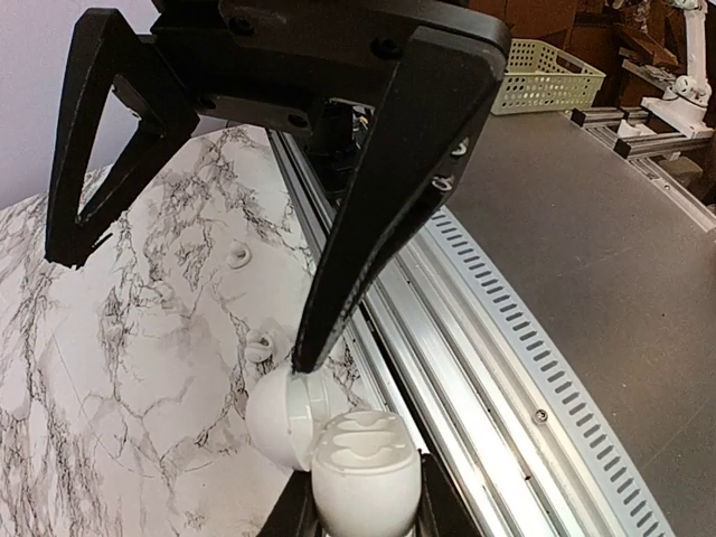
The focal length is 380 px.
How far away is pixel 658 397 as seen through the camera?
249 millimetres

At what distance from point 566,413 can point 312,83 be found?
0.277 meters

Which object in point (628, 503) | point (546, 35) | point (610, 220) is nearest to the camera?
point (628, 503)

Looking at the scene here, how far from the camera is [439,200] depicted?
11.0 cm

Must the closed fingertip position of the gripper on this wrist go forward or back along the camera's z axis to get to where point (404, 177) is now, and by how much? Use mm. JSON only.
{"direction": "back", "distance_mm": 23}

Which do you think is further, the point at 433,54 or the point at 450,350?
the point at 450,350

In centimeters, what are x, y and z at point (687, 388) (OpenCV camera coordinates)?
(29.8, 10.4, 25.1)

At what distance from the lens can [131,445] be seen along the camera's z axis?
23.2cm

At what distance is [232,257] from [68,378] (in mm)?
202

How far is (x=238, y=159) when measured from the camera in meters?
0.481

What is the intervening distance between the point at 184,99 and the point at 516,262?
1.059 ft

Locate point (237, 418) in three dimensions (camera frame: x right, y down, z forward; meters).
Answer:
(-0.093, 0.104, 0.253)

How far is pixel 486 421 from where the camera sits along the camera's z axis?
0.250m

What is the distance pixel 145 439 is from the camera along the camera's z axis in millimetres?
237

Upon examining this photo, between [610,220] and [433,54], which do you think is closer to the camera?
[433,54]

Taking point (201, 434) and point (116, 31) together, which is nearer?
point (116, 31)

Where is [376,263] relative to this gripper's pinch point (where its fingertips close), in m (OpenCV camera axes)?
(0.002, -0.057, 0.011)

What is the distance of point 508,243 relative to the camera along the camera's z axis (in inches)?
14.59

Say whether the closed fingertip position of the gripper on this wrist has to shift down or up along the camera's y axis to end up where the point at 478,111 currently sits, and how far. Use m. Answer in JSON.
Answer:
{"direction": "up", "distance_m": 0.085}

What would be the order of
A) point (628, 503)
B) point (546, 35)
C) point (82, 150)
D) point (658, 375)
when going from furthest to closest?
point (546, 35)
point (658, 375)
point (628, 503)
point (82, 150)

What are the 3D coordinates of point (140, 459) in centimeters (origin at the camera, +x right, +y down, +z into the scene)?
(-16.8, 13.7, 22.6)

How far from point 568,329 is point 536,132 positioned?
1.250 feet

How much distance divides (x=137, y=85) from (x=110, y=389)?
26.9 centimetres

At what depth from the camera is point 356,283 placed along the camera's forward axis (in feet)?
0.249

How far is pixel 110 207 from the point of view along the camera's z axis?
108 millimetres

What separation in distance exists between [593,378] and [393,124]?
0.295 m

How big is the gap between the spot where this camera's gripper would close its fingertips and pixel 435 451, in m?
0.168
